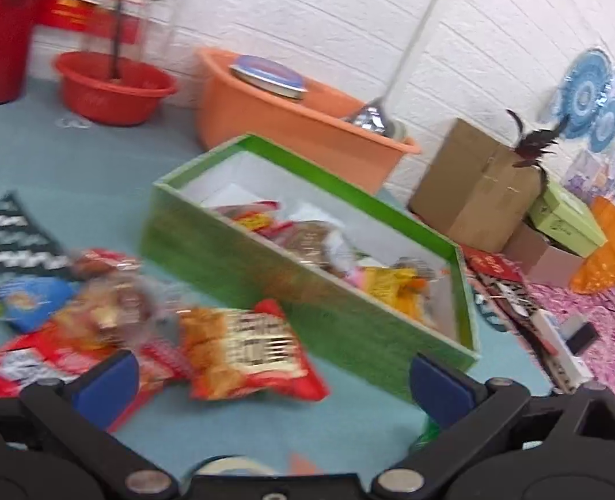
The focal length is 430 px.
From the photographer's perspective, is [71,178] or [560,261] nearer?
[71,178]

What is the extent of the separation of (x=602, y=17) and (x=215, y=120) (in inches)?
45.32

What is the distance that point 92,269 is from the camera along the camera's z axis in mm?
279

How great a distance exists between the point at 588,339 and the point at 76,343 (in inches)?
34.01

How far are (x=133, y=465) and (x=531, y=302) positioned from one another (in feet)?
3.339

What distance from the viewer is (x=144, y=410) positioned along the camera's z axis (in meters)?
0.226

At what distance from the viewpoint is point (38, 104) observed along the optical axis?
0.473 m

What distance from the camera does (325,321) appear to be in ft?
1.034

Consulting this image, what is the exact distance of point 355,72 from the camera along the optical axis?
0.764m

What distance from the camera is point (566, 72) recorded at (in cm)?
95.5

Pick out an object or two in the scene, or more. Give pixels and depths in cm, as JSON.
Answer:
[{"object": "blue packet", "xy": [34, 296], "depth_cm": 21.3}, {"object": "red chips bag", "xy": [253, 356], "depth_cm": 24.8}]

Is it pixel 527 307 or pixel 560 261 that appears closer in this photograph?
pixel 527 307

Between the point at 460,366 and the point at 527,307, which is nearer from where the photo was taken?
the point at 460,366

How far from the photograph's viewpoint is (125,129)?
1.693ft

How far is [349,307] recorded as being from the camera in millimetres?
304

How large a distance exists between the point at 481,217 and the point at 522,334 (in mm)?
307

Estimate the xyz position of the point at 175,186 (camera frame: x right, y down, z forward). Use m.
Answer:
(-0.105, -0.052, 0.332)

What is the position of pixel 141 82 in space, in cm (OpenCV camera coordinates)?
(-24.8, -25.6, 58.1)
